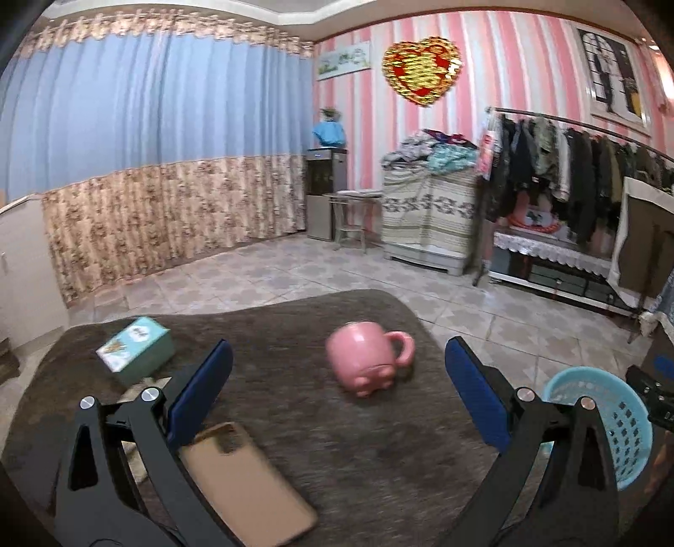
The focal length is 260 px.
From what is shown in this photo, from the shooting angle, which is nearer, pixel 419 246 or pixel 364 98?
pixel 419 246

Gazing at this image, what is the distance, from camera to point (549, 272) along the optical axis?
4.756 ft

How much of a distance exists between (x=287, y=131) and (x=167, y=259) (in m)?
1.865

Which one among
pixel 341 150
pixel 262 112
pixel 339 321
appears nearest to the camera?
pixel 339 321

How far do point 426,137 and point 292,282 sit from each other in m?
1.623

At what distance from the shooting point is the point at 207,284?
5.881 ft

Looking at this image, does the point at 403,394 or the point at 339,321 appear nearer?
the point at 403,394

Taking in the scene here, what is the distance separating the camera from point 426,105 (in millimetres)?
2035

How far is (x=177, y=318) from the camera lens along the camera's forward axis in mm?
408

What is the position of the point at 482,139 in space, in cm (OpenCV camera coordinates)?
(102.1, -91.0, 146.8)

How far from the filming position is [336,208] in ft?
8.938

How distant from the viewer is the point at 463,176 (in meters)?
1.649

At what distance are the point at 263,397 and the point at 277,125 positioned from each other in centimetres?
286.8

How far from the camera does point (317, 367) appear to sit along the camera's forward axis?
332 mm

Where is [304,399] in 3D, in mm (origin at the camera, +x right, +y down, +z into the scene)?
(-39, 157, 280)

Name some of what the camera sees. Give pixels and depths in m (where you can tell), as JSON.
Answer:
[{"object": "teal box", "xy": [135, 349], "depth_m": 0.266}, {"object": "phone case", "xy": [249, 484]}, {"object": "brown-covered counter", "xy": [295, 421], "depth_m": 0.249}, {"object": "tipped pink mug", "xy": [367, 358], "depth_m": 0.276}]

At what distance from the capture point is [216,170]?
2.193 meters

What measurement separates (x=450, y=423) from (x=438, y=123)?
2.496 m
